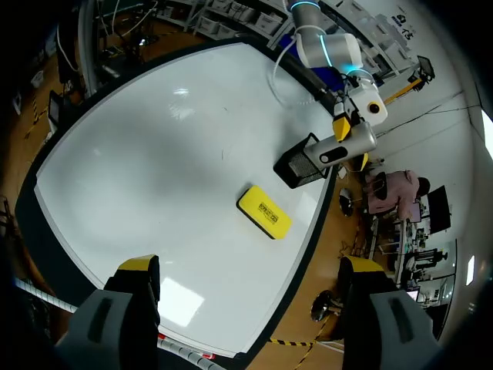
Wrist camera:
**Question:** Determine the physical width of the eraser. Report lengths in centimetres.
**Answer:** 5.5 cm

